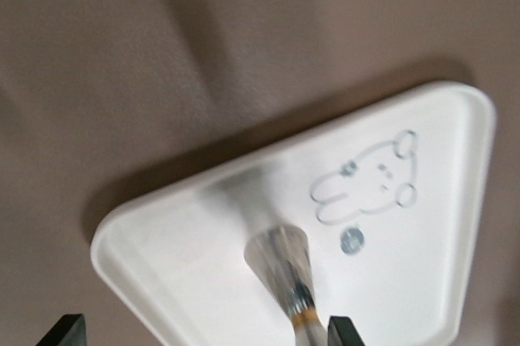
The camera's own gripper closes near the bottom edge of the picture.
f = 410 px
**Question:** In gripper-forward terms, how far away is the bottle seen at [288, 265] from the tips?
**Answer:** That'd be 7.0 cm.

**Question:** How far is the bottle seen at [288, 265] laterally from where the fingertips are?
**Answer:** I'd say 4.2 cm right.

